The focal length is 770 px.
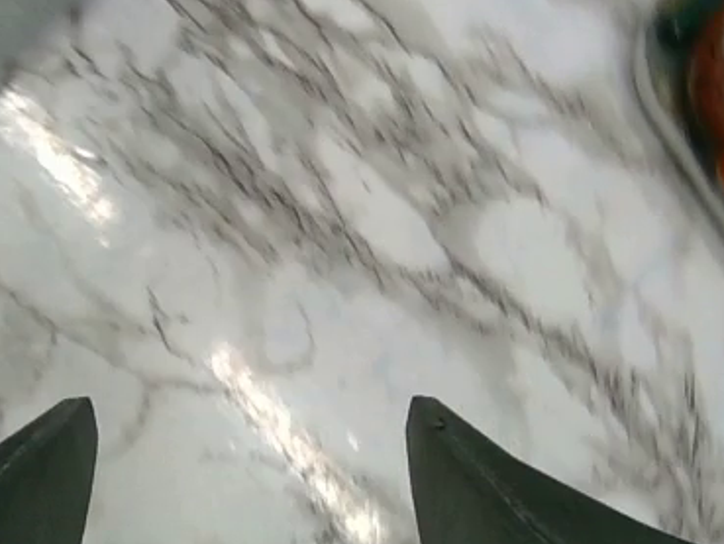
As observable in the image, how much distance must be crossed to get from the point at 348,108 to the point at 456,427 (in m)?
0.218

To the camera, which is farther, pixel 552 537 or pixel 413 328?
pixel 413 328

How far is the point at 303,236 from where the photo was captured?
1.017 feet

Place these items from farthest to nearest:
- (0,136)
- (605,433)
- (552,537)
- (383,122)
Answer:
1. (605,433)
2. (383,122)
3. (0,136)
4. (552,537)

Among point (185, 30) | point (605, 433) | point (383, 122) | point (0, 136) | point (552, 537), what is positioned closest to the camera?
point (552, 537)

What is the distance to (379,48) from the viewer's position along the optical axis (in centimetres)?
33.0

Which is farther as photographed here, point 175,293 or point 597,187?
point 597,187

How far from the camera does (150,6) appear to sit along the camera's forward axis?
0.979ft

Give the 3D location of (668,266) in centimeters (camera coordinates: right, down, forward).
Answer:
(13.9, -0.2, 36.8)

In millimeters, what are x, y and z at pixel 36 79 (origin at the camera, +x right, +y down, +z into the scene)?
(-121, -72, 280)

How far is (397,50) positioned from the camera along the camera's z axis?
333 millimetres

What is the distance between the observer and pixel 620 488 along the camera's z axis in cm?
34.8

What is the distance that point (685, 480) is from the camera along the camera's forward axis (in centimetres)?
36.0

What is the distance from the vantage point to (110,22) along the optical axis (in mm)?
292

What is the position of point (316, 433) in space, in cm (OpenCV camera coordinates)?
(-1.8, 6.4, 30.3)

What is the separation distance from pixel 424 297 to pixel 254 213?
0.260ft

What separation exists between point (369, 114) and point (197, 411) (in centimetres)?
14.0

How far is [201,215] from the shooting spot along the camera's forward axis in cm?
29.7

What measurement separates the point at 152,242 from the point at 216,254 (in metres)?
0.025

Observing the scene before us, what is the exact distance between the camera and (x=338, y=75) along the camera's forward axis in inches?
12.69

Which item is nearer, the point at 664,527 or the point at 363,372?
the point at 363,372

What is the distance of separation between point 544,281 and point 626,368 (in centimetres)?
5.6

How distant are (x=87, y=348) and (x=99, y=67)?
10.7cm
